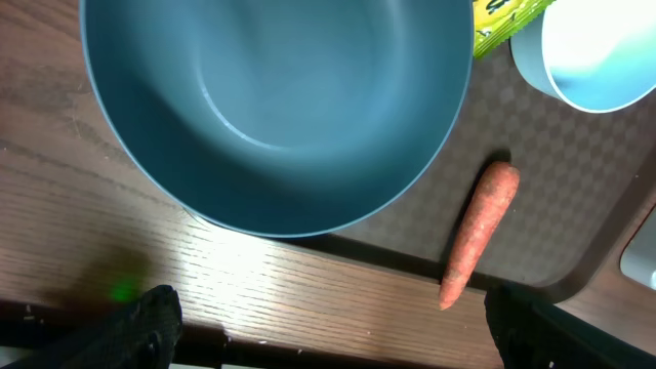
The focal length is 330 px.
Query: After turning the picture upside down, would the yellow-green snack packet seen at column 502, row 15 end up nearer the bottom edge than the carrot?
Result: Yes.
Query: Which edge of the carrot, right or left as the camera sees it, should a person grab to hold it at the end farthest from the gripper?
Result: Right.
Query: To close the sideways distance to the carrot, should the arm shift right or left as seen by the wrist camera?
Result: Right.
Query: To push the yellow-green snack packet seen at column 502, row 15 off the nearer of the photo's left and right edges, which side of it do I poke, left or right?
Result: Left.
